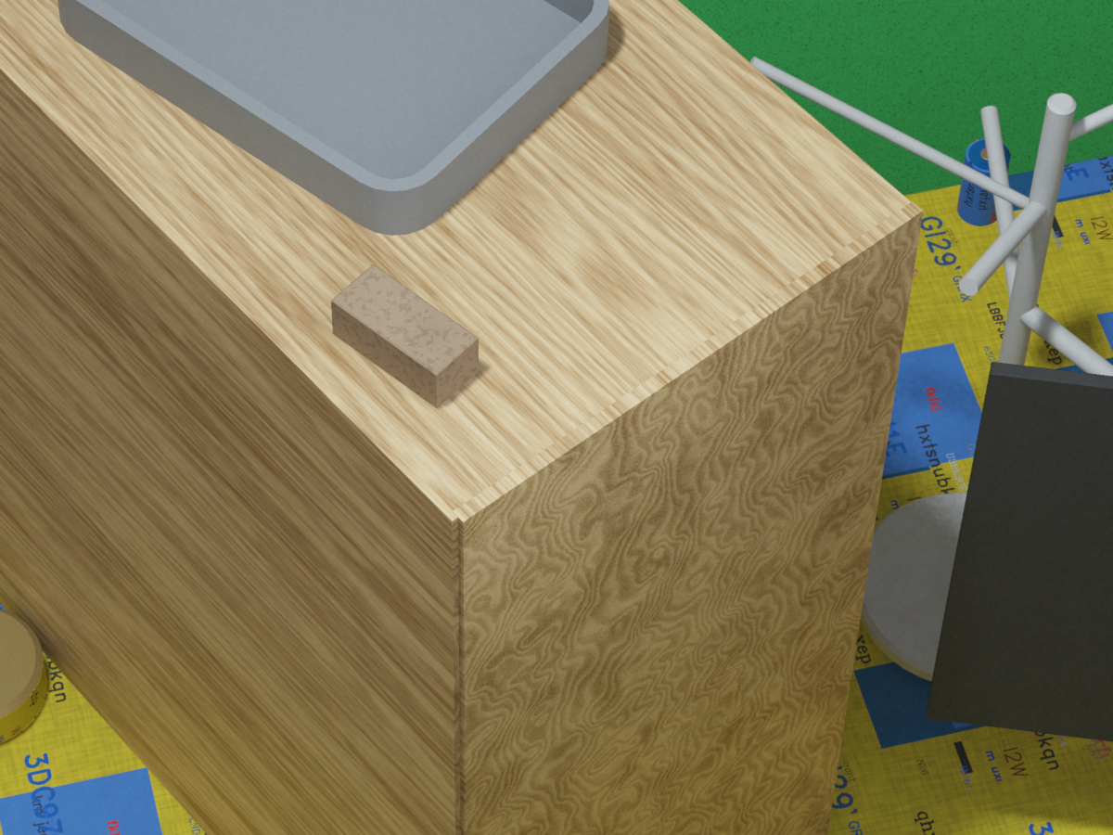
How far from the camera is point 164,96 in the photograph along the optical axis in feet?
5.659

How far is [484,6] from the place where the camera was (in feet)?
5.778

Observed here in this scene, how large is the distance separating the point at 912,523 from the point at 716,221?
64.0cm

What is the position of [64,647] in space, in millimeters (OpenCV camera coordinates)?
(-296, 138, 2195)

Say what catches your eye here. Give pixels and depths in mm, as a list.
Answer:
- box (404,336): 1613 mm

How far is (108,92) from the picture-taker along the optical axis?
172.9cm

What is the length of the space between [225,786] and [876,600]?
435mm

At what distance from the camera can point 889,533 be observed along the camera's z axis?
2285mm

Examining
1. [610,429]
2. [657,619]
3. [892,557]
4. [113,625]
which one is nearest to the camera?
[610,429]

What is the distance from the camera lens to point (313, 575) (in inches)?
69.55

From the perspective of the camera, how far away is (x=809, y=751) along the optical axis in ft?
6.725

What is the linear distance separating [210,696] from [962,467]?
56.8cm

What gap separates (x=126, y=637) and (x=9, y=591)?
0.173 m

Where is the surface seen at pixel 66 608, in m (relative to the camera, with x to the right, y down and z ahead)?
(-0.288, 0.112, 2.146)

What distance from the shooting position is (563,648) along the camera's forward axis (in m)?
1.739

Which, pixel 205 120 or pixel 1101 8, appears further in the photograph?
pixel 1101 8

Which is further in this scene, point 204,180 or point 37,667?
point 37,667

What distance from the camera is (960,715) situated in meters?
2.054
